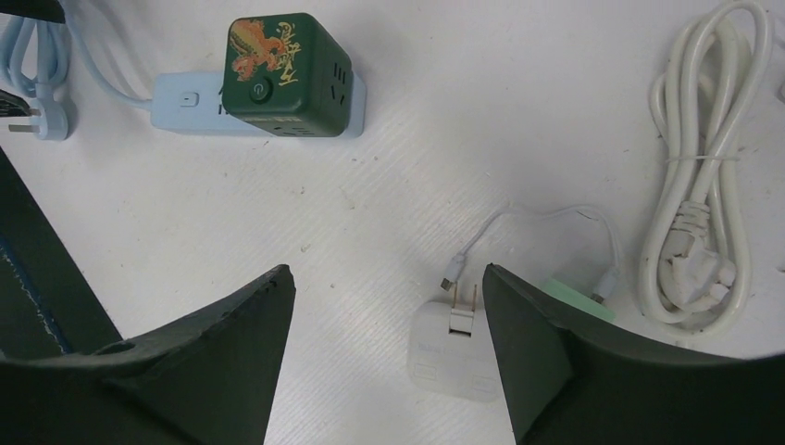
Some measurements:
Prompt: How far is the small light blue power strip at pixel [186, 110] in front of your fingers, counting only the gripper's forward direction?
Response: Still 17.7 centimetres.

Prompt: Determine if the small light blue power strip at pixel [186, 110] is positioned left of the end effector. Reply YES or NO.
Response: YES

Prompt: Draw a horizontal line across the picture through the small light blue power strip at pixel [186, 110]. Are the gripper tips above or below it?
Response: The gripper tips appear below the small light blue power strip at pixel [186, 110] in the picture.

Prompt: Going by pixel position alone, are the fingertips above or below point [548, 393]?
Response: In the image, the fingertips are above point [548, 393].

